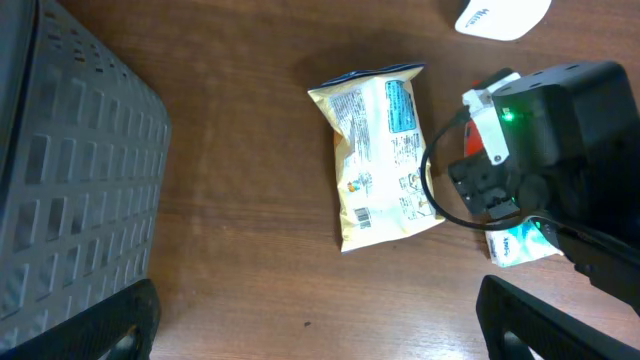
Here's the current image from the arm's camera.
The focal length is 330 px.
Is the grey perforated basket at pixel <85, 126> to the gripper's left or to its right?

Easy: left.

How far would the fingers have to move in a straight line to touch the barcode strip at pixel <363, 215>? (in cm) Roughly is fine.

I'd put it at 30 cm.

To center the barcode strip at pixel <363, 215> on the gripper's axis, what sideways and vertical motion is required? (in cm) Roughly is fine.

The gripper should go 5 cm right and 14 cm down.

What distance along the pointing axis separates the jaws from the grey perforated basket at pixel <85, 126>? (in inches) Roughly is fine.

The grey perforated basket at pixel <85, 126>: 5 in.

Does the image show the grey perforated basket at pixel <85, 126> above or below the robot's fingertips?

The grey perforated basket at pixel <85, 126> appears above the robot's fingertips in the image.

